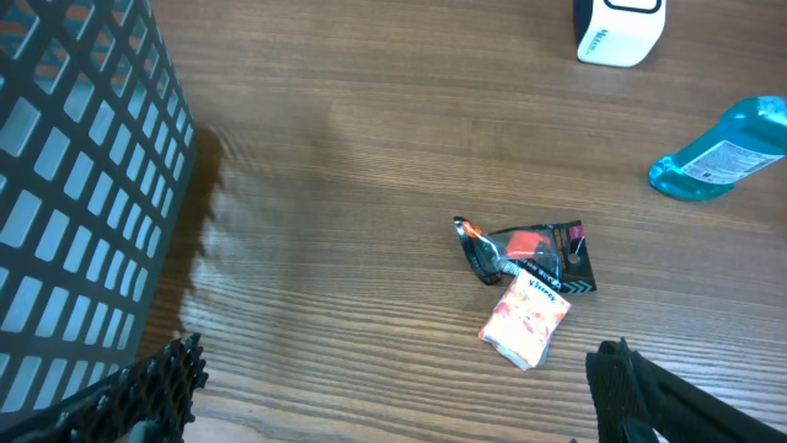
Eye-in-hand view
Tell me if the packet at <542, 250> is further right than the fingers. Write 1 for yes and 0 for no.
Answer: 1
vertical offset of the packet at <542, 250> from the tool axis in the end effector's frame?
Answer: The TCP, moving up or down in the tool frame to center on the packet at <542, 250>, needs to go 12.0 centimeters down.
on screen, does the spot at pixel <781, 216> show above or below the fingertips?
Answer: The spot at pixel <781, 216> appears above the fingertips in the photo.
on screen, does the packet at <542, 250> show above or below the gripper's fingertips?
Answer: The packet at <542, 250> appears above the gripper's fingertips in the photo.
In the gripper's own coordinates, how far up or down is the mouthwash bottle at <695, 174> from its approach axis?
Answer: In gripper coordinates, the vertical correction needed to align with the mouthwash bottle at <695, 174> is 6.1 centimeters down.
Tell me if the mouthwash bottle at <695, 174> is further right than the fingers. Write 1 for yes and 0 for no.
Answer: 1
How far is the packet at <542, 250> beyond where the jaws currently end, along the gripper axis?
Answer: Measured along the approach axis, the fingertips are short of the packet at <542, 250> by 26.2 centimeters.
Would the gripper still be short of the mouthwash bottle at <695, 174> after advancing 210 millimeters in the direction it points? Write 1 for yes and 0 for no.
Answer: 1
